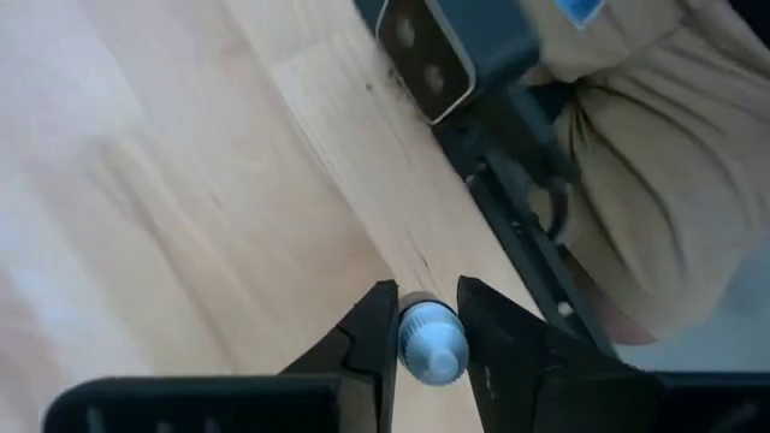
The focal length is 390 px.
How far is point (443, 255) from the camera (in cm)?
15.2
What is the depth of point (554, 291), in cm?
16.7
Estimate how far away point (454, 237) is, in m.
0.15
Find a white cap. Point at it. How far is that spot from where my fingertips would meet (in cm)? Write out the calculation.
Where the fingertips would meet: at (424, 288), depth ≈ 11.0 cm
White cap: at (431, 331), depth ≈ 8.2 cm
Ahead = object depth − fingertip depth = 8.2 − 11.0 = -2.8 cm
Right of the fingertips ≈ -0.1 cm
Down from the fingertips ≈ 0.4 cm
Total distance = √(ahead² + right² + down²) = √((-2.8)² + (-0.1)² + 0.4²) = 2.8 cm
